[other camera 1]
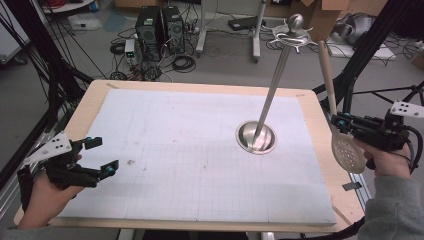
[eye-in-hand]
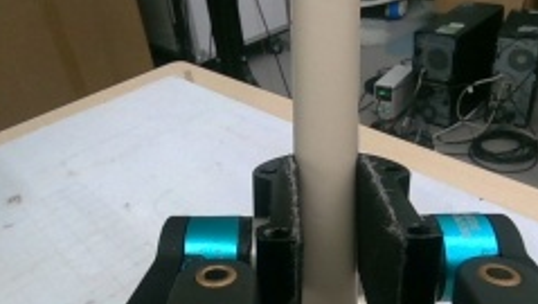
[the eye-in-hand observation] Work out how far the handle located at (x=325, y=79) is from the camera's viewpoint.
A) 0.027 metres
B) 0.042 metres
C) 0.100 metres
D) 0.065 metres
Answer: C
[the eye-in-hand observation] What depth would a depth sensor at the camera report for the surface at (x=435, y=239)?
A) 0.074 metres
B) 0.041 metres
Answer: A
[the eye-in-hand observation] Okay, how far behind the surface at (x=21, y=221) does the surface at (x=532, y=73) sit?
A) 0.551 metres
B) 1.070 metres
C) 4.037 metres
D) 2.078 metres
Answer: B
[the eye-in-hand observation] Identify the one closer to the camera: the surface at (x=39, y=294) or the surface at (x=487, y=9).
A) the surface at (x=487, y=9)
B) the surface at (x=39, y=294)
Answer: B
